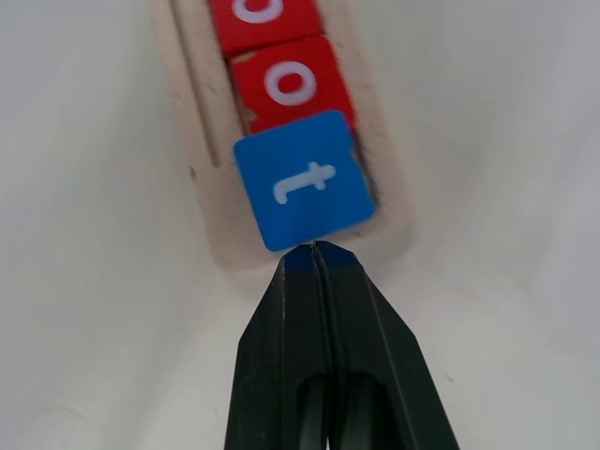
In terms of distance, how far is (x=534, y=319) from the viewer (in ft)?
0.366

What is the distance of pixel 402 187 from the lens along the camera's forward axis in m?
0.107

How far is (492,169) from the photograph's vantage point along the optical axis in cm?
11.5

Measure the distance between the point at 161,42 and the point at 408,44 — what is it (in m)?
0.077

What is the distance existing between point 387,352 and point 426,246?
0.191 feet

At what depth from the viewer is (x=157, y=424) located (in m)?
0.109

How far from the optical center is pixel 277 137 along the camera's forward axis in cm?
9.9

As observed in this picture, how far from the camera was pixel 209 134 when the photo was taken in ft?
0.351

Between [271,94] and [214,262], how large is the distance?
0.166 ft

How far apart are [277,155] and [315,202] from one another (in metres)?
0.016

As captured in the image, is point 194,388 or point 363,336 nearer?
point 363,336

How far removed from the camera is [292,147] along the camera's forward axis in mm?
99

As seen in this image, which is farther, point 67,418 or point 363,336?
point 67,418

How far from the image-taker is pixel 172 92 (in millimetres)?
108

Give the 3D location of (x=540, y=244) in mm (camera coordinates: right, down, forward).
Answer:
(76, 6, 114)

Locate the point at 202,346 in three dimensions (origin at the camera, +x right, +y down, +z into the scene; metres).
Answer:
(-0.028, 0.036, 0.110)

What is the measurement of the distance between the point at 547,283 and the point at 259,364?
99mm

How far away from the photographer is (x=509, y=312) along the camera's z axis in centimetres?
11.2

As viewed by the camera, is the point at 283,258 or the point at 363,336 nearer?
the point at 363,336

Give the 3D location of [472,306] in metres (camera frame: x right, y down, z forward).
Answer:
(0.054, 0.025, 0.112)
